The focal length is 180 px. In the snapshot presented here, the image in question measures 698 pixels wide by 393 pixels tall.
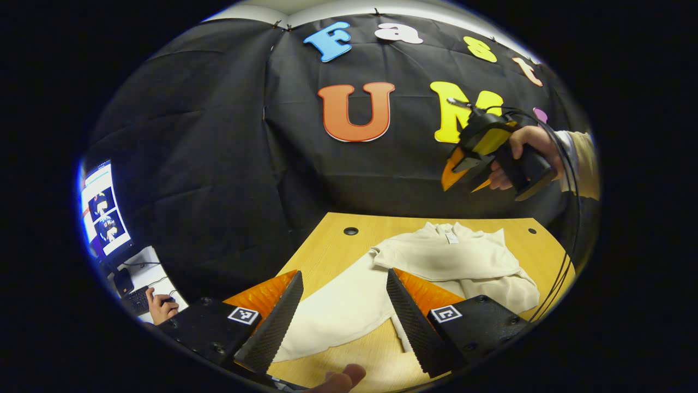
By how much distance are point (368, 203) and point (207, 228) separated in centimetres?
69.5

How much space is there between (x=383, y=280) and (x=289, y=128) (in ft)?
2.318

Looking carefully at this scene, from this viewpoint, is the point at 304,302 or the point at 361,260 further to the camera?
the point at 361,260

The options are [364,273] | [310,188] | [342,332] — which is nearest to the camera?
[342,332]

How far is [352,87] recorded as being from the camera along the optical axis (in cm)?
55.4

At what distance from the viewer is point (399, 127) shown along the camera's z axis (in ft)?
1.868

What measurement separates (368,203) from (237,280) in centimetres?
77.1

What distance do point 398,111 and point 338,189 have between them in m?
0.425

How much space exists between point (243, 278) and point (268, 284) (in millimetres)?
829

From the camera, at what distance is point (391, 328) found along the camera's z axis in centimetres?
24.0

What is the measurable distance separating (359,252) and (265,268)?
0.582 m

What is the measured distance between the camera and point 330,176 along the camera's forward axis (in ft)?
2.290

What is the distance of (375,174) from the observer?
650 millimetres

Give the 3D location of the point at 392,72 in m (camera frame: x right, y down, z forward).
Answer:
(0.176, -0.583, 0.492)

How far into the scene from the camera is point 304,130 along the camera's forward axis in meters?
0.646

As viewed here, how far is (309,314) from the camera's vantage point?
27.8 centimetres

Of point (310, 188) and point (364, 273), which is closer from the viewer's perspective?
point (364, 273)

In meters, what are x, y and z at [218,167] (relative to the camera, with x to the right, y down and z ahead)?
(-0.508, -0.153, 0.534)

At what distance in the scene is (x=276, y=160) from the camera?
0.709 m

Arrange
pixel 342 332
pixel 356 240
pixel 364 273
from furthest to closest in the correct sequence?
pixel 356 240 → pixel 364 273 → pixel 342 332

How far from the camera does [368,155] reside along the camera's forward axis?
0.634 meters

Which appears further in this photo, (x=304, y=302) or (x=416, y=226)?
(x=416, y=226)

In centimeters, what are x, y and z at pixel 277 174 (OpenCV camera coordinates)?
(-31.9, -14.3, 73.2)
